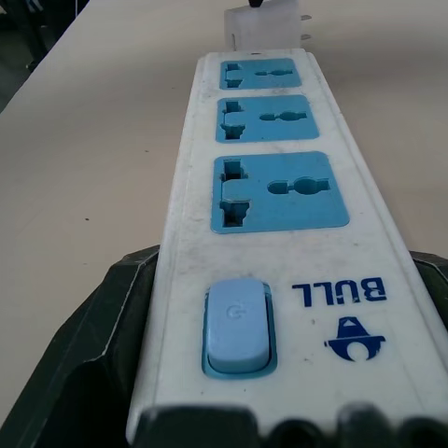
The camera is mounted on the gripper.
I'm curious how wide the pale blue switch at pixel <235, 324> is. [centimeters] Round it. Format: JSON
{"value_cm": 1}
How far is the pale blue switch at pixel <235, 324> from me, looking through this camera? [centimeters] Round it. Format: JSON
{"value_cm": 6}
